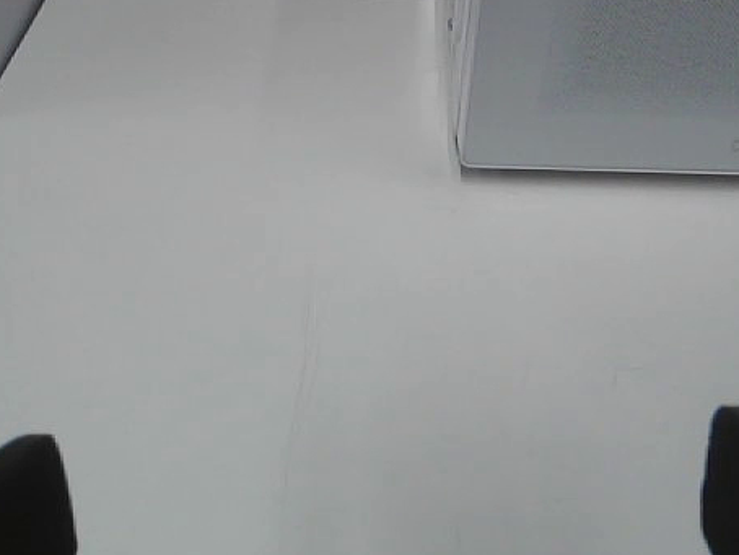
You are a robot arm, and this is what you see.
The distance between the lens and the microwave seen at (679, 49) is 471 mm.
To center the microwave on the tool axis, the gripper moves 173 mm to the right and 32 mm up.
